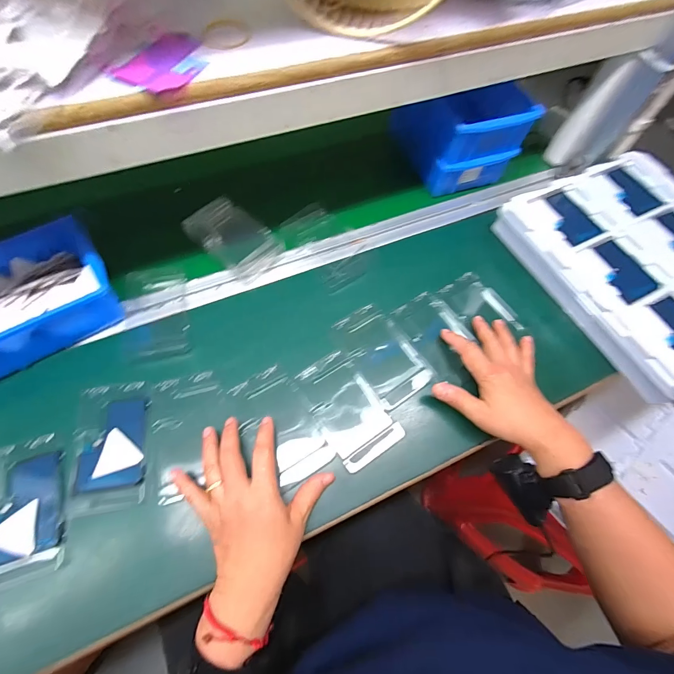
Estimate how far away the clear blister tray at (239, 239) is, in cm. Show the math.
Opposite edges: (200, 208), (270, 268)
Real span: about 12.8 cm
Span in pixels = sqrt((270 - 200)^2 + (268 - 208)^2) = 92 px
Focal length: about 340 px
Depth = focal length * real span / span in pixels = 340 * 12.8 / 92 = 47.3 cm
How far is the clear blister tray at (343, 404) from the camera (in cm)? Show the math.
Opposite edges: (312, 364), (380, 455)
Real span: about 13.2 cm
Span in pixels = sqrt((380 - 312)^2 + (455 - 364)^2) = 114 px
Depth = focal length * real span / span in pixels = 340 * 13.2 / 114 = 39.4 cm
